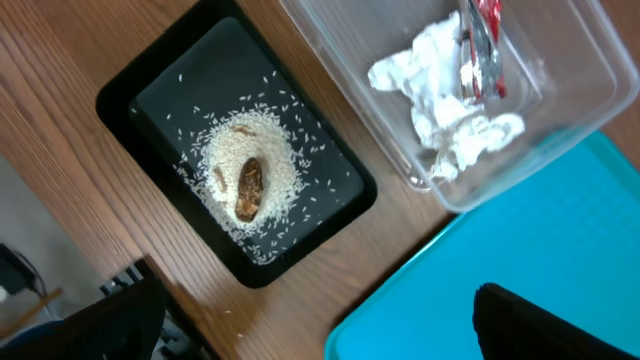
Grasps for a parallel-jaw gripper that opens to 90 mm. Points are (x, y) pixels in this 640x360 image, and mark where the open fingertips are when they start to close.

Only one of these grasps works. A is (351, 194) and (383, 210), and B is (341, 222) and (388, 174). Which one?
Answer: A

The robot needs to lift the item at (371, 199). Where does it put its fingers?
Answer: [[357, 195], [378, 208]]

